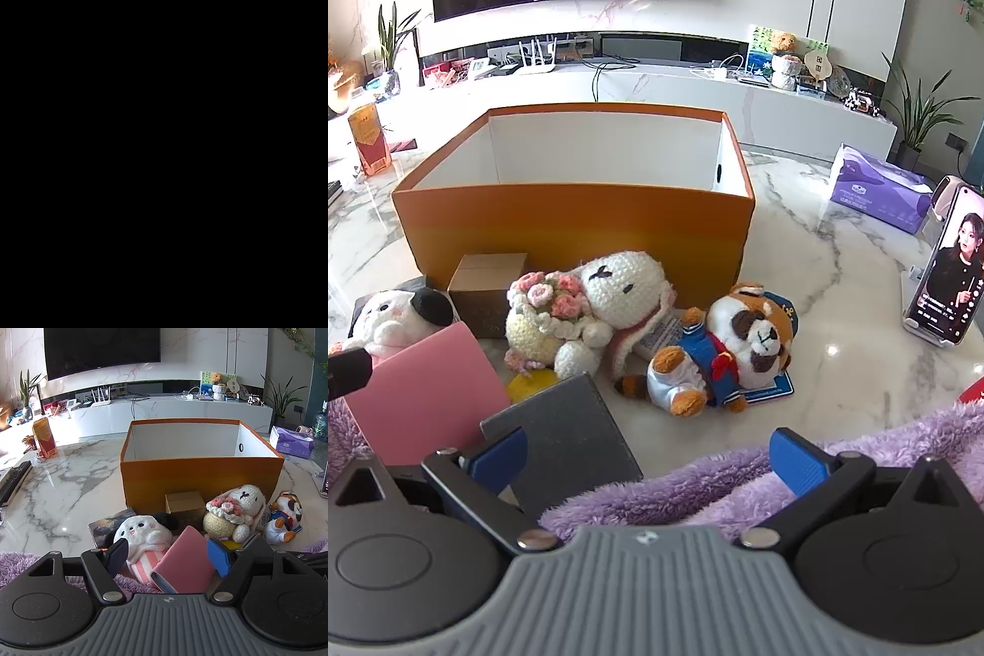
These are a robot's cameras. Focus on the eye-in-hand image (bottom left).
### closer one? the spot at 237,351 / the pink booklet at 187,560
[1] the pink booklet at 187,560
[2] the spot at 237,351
[1]

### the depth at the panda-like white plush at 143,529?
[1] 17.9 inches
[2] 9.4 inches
[2]

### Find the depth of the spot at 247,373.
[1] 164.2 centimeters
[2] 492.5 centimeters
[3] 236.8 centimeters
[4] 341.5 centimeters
[1]

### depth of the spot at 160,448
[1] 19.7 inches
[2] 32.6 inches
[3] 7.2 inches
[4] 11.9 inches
[1]

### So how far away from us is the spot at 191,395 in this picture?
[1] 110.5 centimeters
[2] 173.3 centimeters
[2]

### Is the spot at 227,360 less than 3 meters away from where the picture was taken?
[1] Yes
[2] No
[1]

